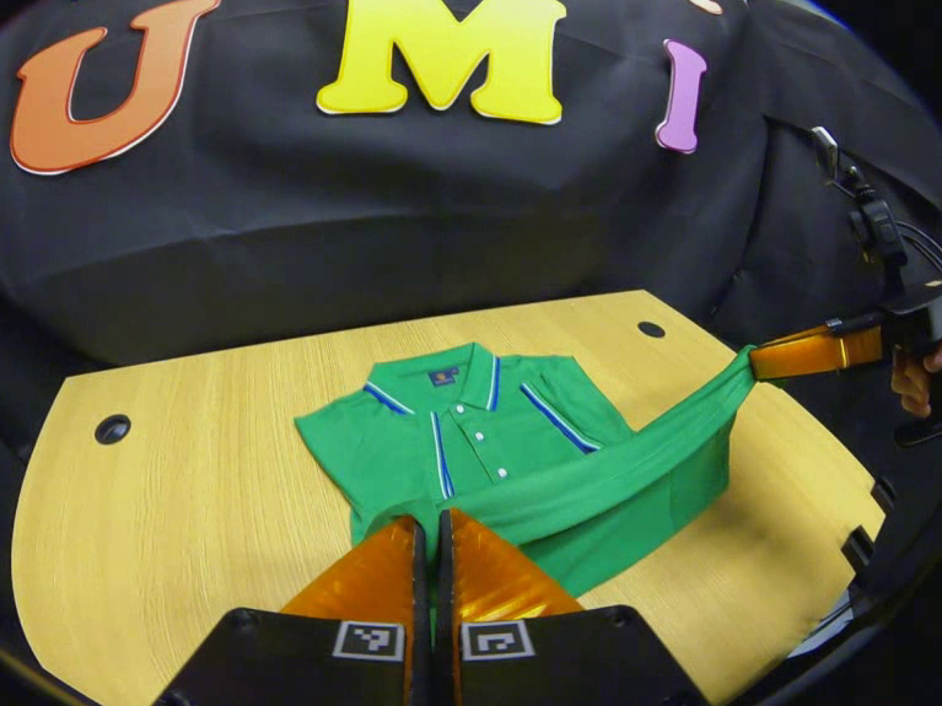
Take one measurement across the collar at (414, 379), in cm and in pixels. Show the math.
Physical size ~ 15.3 cm
Endpoints: (367, 381), (498, 377)
Size in the image = sqrt((498 - 367)**2 + (381 - 377)**2) = 131 px
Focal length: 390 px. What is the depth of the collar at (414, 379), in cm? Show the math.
Distance = focal length * physical size / size in the image = 390 * 15.3 / 131 = 45.5 cm
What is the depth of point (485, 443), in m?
0.372
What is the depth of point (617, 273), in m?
0.686
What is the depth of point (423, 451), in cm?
36.3
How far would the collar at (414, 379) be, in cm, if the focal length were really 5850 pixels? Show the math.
Distance = focal length * physical size / size in the image = 5850 * 15.3 / 131 = 683.2 cm
